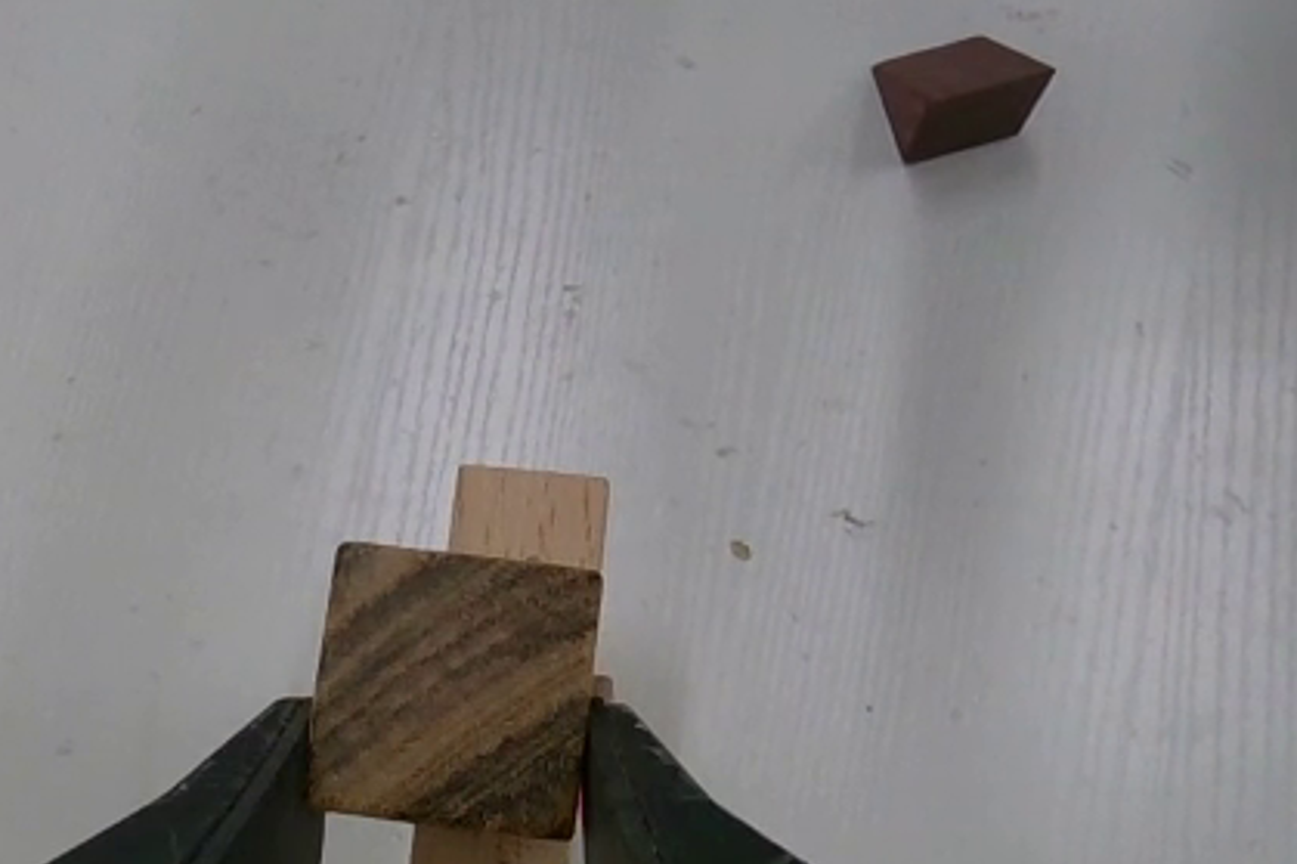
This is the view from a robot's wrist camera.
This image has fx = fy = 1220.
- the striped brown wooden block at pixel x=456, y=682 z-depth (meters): 0.130
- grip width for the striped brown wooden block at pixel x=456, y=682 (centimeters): 2.9
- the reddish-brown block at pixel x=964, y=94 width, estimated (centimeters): 2.5
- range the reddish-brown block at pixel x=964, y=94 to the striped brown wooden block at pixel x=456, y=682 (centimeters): 22.5
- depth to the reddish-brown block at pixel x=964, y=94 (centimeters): 27.8
